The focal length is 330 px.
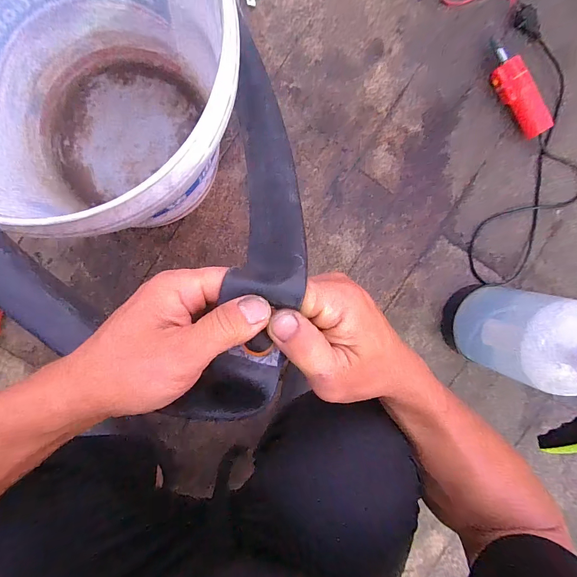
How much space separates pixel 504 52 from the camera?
58.7 cm

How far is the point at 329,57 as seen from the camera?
1.854 ft

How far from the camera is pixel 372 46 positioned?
0.574 m

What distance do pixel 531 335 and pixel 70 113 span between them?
0.758 m

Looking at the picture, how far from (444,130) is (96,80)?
1.922 ft

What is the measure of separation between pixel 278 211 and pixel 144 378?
0.145m

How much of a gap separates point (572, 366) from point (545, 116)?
414 millimetres

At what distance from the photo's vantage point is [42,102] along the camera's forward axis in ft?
1.465

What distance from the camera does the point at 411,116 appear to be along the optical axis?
60.2 cm

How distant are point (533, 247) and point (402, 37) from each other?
0.450 m

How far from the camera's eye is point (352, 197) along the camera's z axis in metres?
0.607

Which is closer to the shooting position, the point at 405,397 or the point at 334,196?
the point at 405,397

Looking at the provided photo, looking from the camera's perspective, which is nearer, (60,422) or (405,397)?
(60,422)

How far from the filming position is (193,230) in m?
0.568

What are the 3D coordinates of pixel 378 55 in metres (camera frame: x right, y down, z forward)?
(0.150, -0.398, 0.577)

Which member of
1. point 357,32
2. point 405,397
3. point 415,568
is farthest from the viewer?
point 415,568

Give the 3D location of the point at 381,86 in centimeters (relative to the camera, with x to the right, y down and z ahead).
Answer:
(15.8, -35.0, 58.7)

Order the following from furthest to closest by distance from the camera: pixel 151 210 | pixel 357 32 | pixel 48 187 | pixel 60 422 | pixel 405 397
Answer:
pixel 357 32
pixel 48 187
pixel 151 210
pixel 405 397
pixel 60 422

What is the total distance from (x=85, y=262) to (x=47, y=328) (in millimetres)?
380

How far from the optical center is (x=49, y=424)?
161mm

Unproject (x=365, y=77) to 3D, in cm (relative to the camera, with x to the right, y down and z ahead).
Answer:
(13.0, -36.4, 58.0)

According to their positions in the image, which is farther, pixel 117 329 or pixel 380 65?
pixel 380 65

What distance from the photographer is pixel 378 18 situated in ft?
1.870
